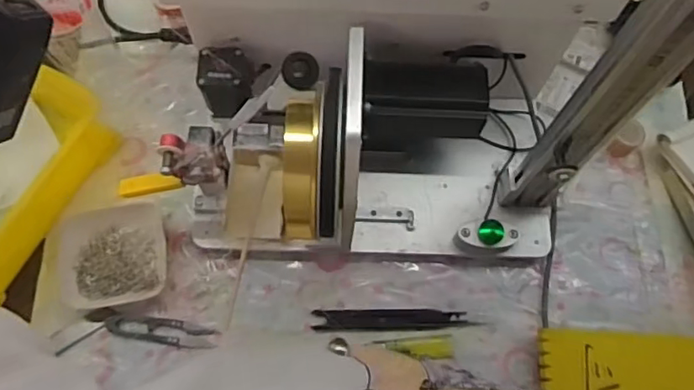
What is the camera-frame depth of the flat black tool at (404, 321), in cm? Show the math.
Edge pixels: (314, 325), (479, 324)
Real size across the view ~ 15.8 cm
Size in the image = sqrt((479 - 314)**2 + (325 - 324)**2) = 165 px
Focal length ~ 570 px
Distance = focal length * real size / size in the image = 570 * 15.8 / 165 = 54.6 cm
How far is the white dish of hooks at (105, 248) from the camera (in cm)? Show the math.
Edge pixels: (57, 254), (166, 254)
Real size across the view ~ 10.7 cm
Size in the image = 166 - 57 = 109 px
Distance = focal length * real size / size in the image = 570 * 10.7 / 109 = 56.0 cm
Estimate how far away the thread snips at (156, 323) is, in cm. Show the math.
Edge pixels: (104, 323), (216, 345)
Real size across the view ~ 10.8 cm
Size in the image = sqrt((216 - 104)**2 + (345 - 323)**2) = 114 px
Distance = focal length * real size / size in the image = 570 * 10.8 / 114 = 54.0 cm
